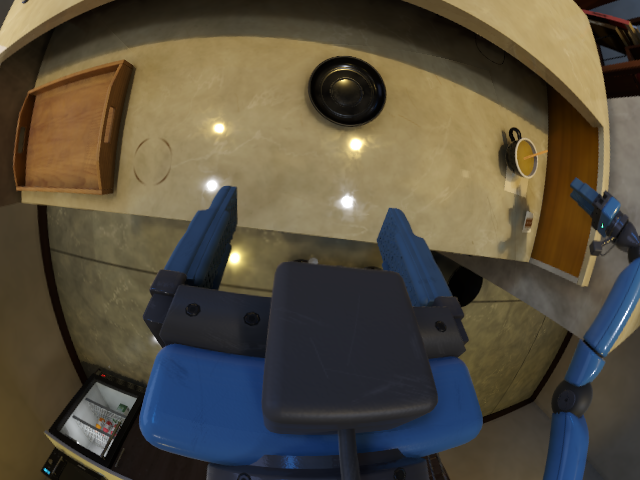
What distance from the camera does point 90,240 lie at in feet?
3.895

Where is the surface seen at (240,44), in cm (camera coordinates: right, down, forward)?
(-16.6, -40.9, 39.2)

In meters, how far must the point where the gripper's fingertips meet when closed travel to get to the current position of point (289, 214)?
0.338

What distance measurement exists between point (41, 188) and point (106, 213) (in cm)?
101.6

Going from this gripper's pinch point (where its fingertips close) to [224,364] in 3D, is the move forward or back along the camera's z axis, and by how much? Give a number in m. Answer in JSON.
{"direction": "back", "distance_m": 0.104}

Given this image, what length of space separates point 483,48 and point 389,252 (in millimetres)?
715

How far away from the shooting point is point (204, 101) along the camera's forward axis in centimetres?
41.6

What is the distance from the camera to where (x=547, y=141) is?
19.92 inches

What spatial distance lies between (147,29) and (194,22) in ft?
0.441

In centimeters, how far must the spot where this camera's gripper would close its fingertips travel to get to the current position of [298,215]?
33.8

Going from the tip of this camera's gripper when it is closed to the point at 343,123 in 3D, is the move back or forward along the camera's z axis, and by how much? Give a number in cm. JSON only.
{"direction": "forward", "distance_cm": 27.6}

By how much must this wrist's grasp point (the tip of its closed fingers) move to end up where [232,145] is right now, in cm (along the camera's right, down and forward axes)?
(-16.6, -16.9, 28.8)

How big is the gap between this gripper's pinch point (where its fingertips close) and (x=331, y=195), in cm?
34.0

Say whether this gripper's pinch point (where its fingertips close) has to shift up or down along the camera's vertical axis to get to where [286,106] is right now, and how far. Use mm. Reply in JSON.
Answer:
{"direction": "up", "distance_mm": 245}

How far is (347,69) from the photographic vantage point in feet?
1.378

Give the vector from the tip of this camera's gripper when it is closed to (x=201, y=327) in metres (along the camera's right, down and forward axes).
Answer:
(-0.027, 0.040, -0.097)

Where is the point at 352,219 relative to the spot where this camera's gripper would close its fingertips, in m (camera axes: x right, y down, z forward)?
(0.071, -0.026, 0.347)

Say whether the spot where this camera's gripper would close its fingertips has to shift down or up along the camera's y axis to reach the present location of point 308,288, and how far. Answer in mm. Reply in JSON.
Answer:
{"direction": "down", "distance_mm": 26}

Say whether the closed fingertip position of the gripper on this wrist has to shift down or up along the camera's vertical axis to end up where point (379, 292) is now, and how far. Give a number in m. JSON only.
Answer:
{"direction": "down", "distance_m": 0.028}

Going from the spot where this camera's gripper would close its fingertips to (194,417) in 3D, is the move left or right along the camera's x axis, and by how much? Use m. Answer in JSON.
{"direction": "left", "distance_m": 0.023}
